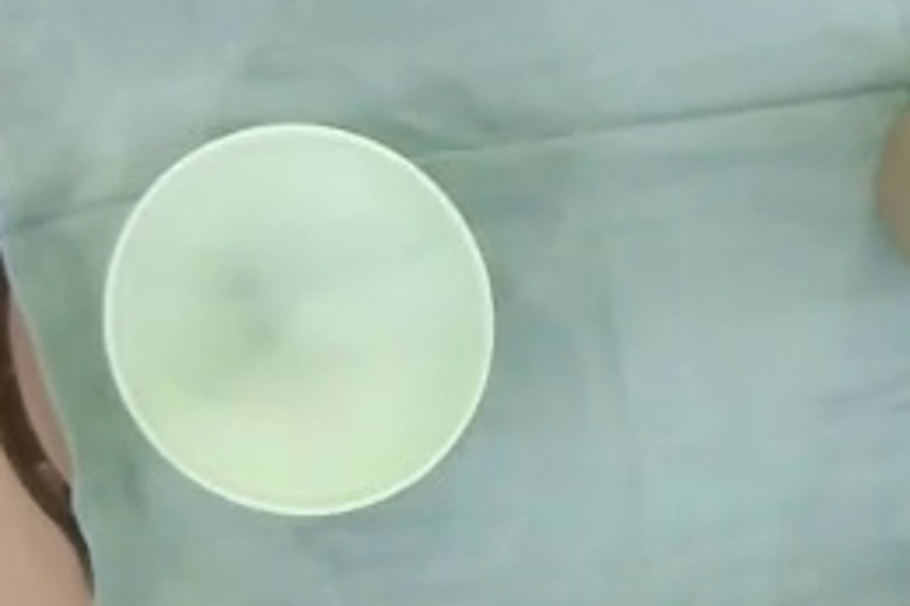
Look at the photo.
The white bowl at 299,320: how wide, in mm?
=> 120
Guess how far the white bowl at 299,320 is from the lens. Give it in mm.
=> 400
